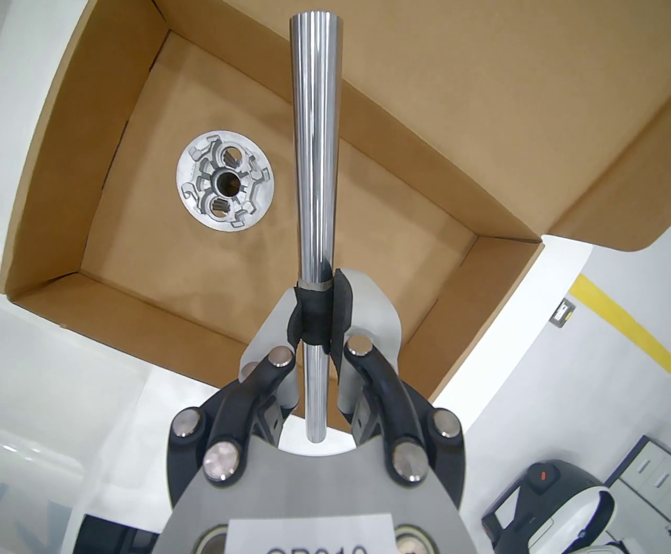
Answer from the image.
Give me the direct distance from point column 555, row 365 to the polished steel rod @ column 314, row 158. Measure in millimeters. Return JSON.

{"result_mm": 1514}

Which is the far one, point column 599, row 391 or the polished steel rod @ column 314, row 158? Return JSON.

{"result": "point column 599, row 391"}

Which has more distance from the camera: point column 555, row 365 or point column 99, row 374? Return JSON.

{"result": "point column 555, row 365"}

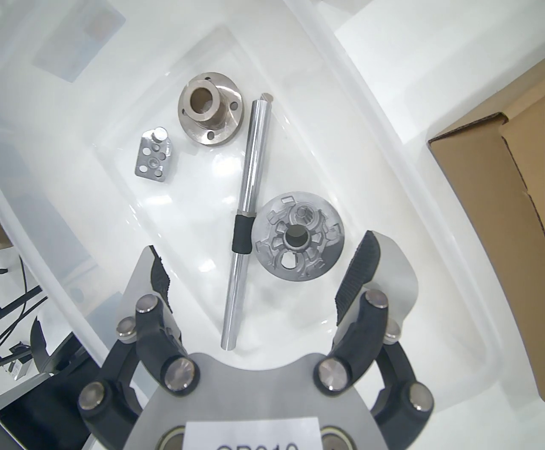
Give me the direct distance from point column 423, row 72 to point column 354, row 163. Measure in millimeters. Return JSON.

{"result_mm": 90}

Which is the far one, point column 408, row 397 or point column 354, row 163? Return JSON.

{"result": "point column 354, row 163"}

Which has more distance from the camera: point column 220, row 364 or point column 263, row 200? Return JSON.

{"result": "point column 263, row 200"}

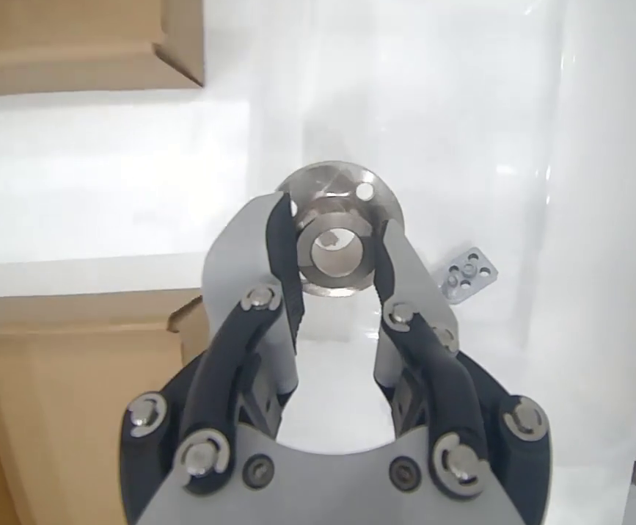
Give me the direct distance from point column 271, row 208 to the small drilled metal block @ column 470, row 273. Measure in millimeters. Return JSON.

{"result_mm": 169}

Which is the far one, the small drilled metal block @ column 470, row 273 or the round metal flanged hub @ column 335, row 240? Return JSON.

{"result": "small drilled metal block"}

Which has more distance from the camera: point column 150, row 410 or point column 590, row 216? Return JSON.

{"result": "point column 590, row 216"}

